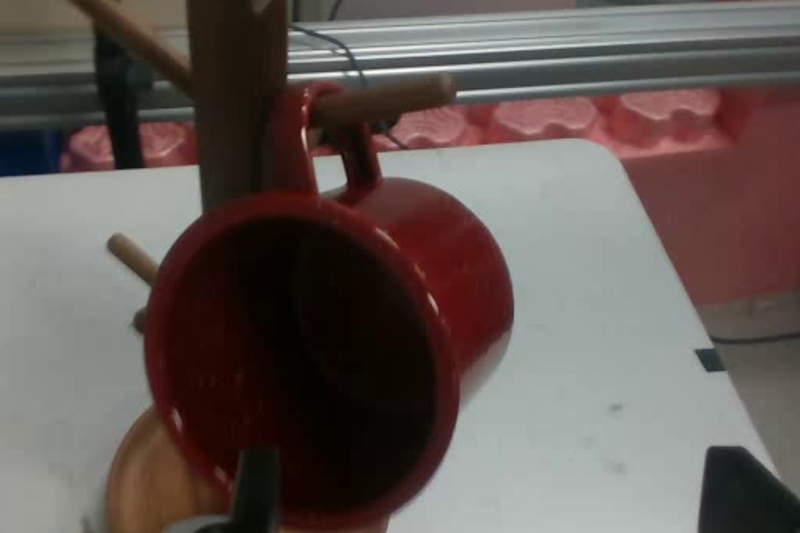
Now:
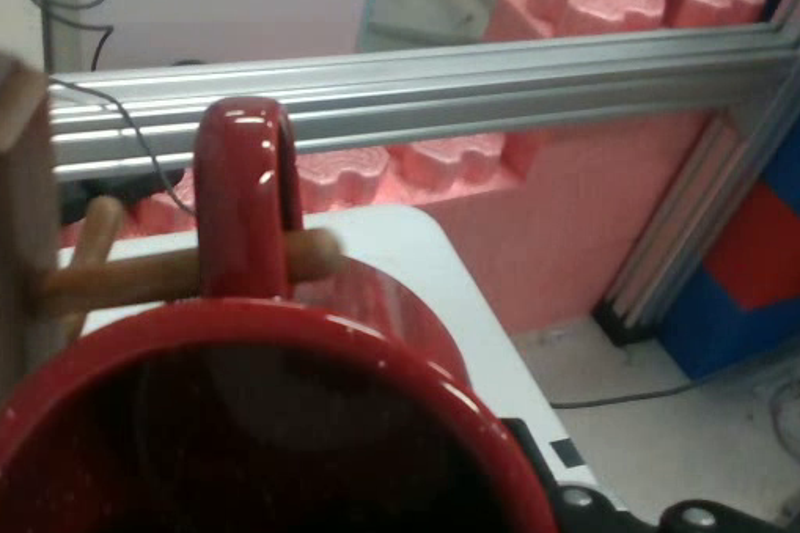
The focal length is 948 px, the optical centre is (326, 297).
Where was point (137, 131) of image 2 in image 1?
[360, 72]
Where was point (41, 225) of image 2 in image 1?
[276, 70]
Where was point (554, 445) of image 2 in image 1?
[697, 352]
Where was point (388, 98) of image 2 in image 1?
[593, 50]
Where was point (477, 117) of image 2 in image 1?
[681, 72]
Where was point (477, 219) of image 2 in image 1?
[682, 176]
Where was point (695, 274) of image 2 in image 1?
out of view
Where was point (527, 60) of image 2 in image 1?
[739, 19]
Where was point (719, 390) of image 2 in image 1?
out of view
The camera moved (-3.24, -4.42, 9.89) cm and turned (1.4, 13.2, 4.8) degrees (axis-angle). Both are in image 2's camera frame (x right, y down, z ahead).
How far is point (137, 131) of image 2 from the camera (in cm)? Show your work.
Match in image 1: (360, 72)
Lens distortion: small
Without the rotation = (360, 72) rotated by (-1.4, -13.2, -4.8) degrees = (121, 99)
Shift in y = 99 - 131 = -32 px
Pixels from centre = 99 - 297 = -198 px
Depth = (focal length · move down - pixels from centre · move ahead) / shift = (948 · (-4.42) - (-198) · 9.89) / (-32) = (-4190.16 - (-1958.22)) / (-32) = -2231.94 / (-32) = 69.7 cm
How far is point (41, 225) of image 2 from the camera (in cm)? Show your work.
Match in image 1: (276, 70)
Lens distortion: small
Without the rotation = (276, 70) rotated by (-1.4, -13.2, -4.8) degrees = (32, 100)
Shift in y = 100 - 225 = -125 px
Pixels from centre = 100 - 297 = -197 px
Depth = (focal length · move down - pixels from centre · move ahead) / shift = (948 · (-4.42) - (-197) · 9.89) / (-125) = (-4190.16 - (-1948.33)) / (-125) = -2241.83 / (-125) = 17.9 cm
